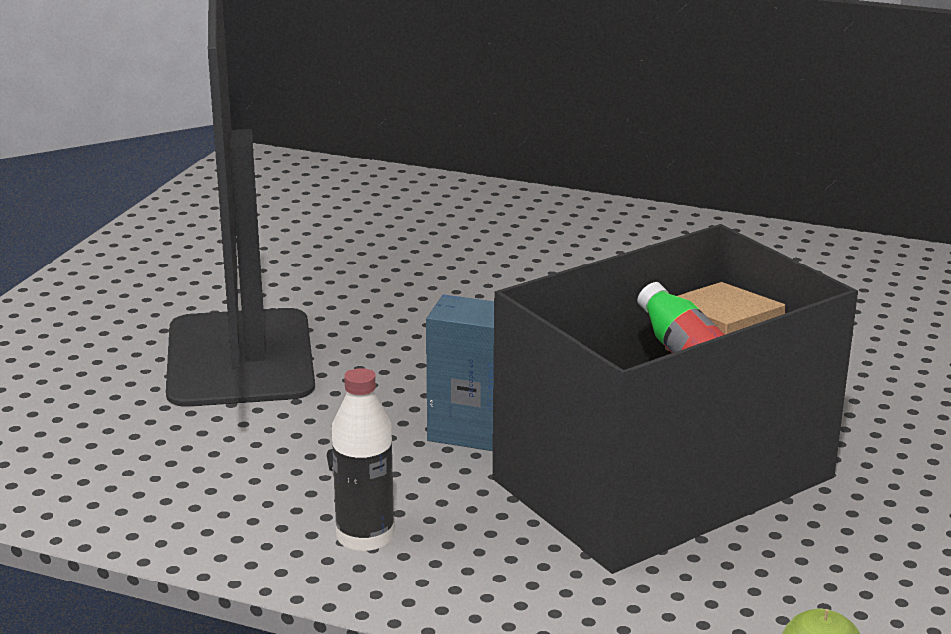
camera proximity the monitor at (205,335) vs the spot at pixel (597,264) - The spot at pixel (597,264)
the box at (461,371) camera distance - 168cm
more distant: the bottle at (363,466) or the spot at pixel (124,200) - The spot at pixel (124,200)
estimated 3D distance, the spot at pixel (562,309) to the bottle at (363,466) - 27cm
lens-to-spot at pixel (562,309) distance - 162cm
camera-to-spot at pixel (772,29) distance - 216cm
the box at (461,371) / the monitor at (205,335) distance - 40cm
